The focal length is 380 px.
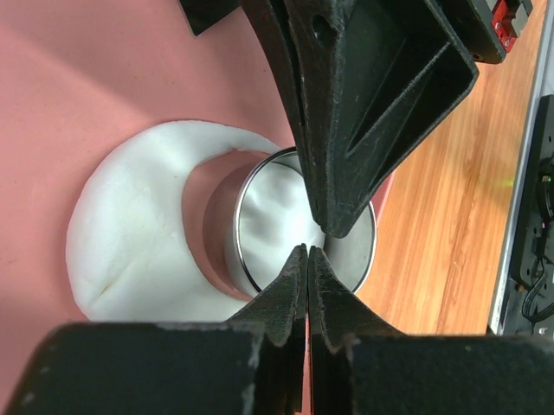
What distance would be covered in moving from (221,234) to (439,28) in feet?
0.334

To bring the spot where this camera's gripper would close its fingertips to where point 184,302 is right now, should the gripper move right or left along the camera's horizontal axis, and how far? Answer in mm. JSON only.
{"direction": "left", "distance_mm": 46}

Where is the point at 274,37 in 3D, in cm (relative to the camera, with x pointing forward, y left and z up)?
(11.5, 0.0, 5.2)

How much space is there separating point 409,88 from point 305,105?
35mm

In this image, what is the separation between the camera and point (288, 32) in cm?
11.1

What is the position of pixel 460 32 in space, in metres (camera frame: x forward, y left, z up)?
(0.112, -0.057, 0.055)

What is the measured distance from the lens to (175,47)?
0.159 m

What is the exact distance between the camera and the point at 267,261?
0.169 meters

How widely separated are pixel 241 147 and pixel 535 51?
14.24 inches

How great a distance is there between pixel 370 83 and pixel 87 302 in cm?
11.4

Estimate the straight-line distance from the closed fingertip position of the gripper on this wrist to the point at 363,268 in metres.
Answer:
0.028

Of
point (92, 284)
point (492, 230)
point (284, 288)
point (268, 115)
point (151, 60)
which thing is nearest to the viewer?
point (284, 288)

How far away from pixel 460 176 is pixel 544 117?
0.161 metres

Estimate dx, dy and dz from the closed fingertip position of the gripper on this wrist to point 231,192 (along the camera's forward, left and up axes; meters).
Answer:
(0.007, 0.031, 0.025)

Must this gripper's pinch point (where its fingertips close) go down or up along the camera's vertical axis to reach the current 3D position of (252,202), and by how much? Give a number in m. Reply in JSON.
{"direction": "up", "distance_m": 0.021}

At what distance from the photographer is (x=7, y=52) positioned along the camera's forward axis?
0.130 m

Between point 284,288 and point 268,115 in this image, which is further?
point 268,115

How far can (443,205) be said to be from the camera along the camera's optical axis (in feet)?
0.856

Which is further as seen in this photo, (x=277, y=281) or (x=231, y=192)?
(x=231, y=192)

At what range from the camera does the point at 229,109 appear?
17.2 cm

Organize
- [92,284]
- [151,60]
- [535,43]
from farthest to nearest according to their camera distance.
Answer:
1. [535,43]
2. [151,60]
3. [92,284]

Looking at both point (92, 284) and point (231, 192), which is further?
point (231, 192)

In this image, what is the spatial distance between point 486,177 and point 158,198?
26.7cm

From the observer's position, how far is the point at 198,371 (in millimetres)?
33

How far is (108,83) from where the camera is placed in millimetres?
146

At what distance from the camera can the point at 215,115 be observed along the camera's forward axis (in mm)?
168

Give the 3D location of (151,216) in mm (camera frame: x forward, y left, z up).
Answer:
(135, 44, -3)
